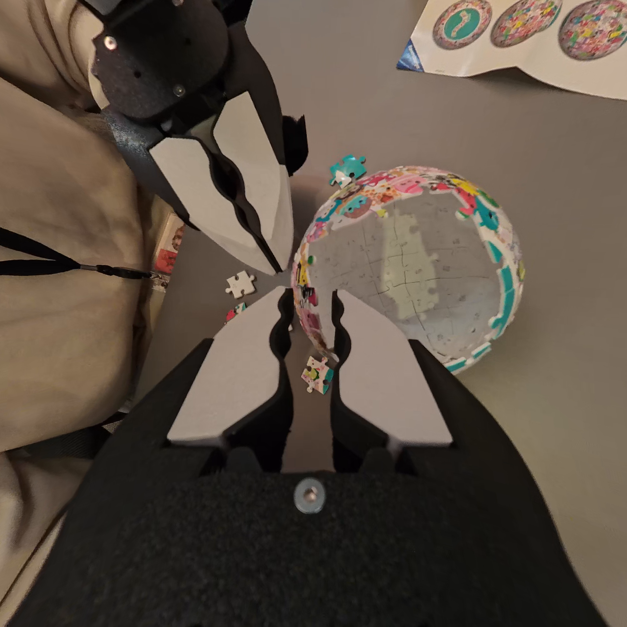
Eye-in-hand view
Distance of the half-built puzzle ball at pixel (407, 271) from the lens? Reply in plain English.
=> Measured from the camera, the half-built puzzle ball at pixel (407, 271) is 4.6 in away.
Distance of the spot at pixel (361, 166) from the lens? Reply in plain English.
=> Measured from the camera, the spot at pixel (361, 166) is 10.0 in away.
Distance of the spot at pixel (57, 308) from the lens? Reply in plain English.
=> Measured from the camera, the spot at pixel (57, 308) is 10.9 in away.
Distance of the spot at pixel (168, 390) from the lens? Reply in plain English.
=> Measured from the camera, the spot at pixel (168, 390) is 2.9 in away.
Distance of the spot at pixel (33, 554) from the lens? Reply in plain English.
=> Measured from the camera, the spot at pixel (33, 554) is 8.5 in away.
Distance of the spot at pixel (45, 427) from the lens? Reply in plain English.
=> Measured from the camera, the spot at pixel (45, 427) is 10.5 in away.
